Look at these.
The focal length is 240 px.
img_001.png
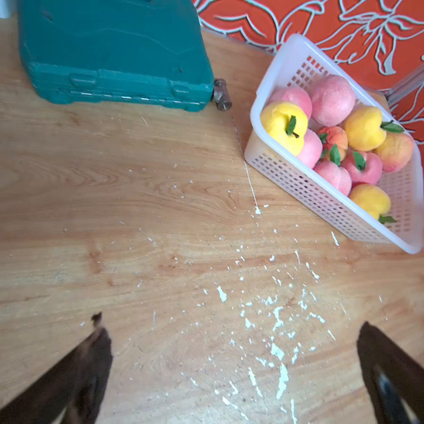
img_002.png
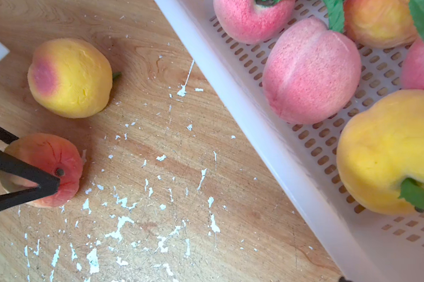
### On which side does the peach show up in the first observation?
right

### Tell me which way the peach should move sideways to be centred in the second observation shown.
left

